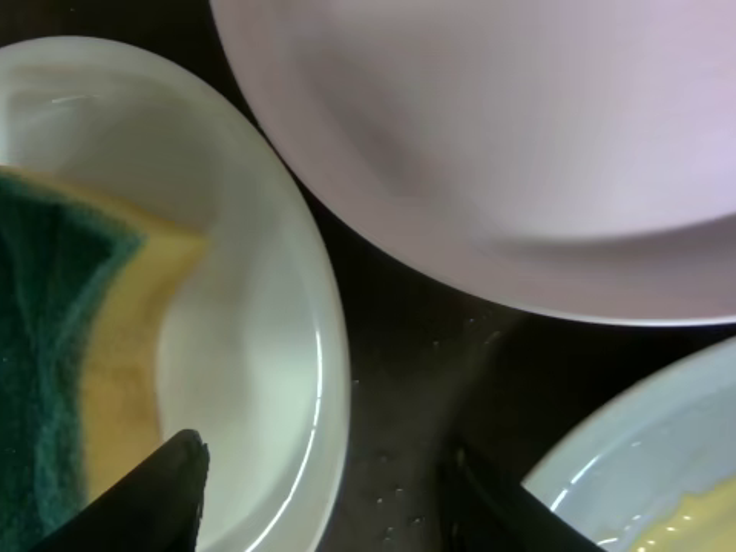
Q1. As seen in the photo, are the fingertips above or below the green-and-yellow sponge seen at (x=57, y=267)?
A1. Below

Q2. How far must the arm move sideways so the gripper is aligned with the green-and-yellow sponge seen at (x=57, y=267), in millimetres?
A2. 65 mm to the left

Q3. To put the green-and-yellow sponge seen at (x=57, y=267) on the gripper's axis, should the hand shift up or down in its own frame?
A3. Up

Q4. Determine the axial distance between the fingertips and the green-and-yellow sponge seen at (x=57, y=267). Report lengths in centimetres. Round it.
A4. About 4 cm

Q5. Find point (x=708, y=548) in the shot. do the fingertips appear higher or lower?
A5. Higher

